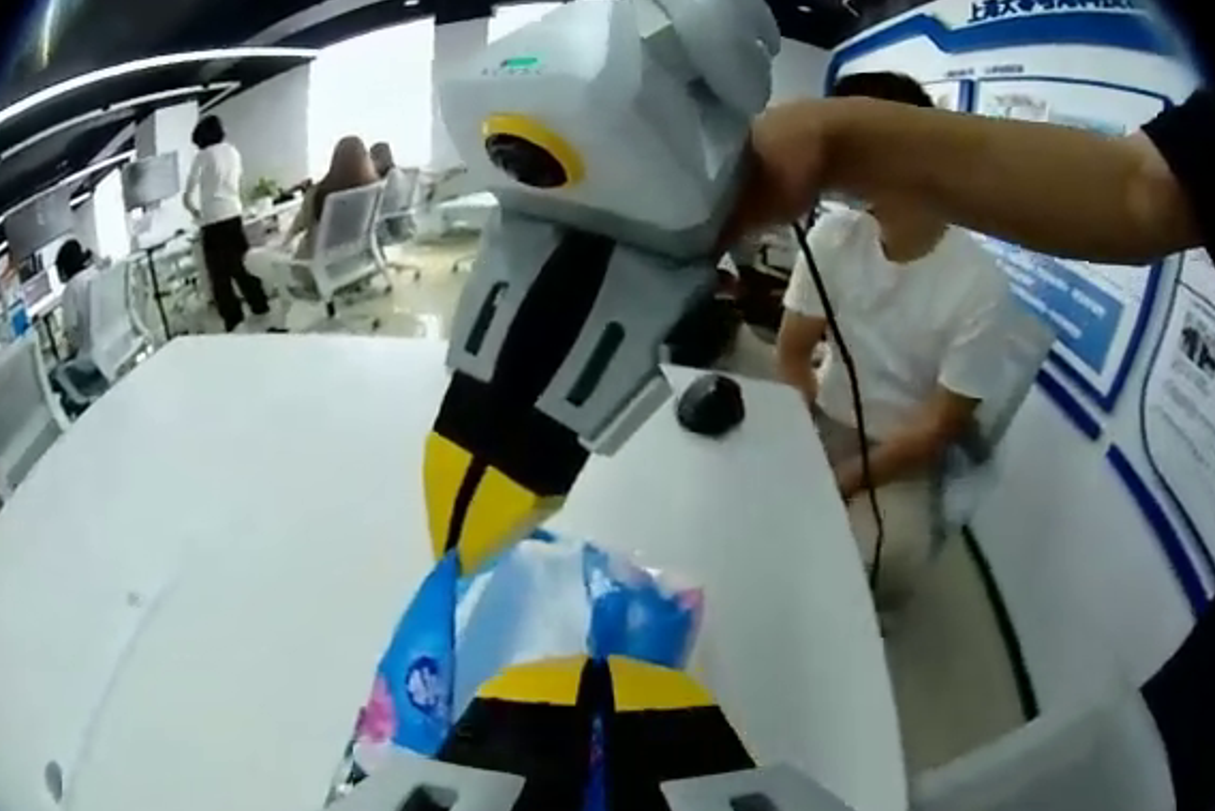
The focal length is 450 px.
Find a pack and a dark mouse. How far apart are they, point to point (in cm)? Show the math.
Pack: pixel (535, 621), depth ~ 14.2 cm
Dark mouse: pixel (706, 401), depth ~ 45.5 cm
Offset in the image plane ~ 16.8 cm
Depth offset = 45.5 - 14.2 = 31.3 cm
Total distance = sqrt(offset in the image plane**2 + depth offset**2) = sqrt(16.8**2 + 31.3**2) = 35.5 cm
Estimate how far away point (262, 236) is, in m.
2.355
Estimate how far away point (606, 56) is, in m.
0.067
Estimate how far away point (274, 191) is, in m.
2.879
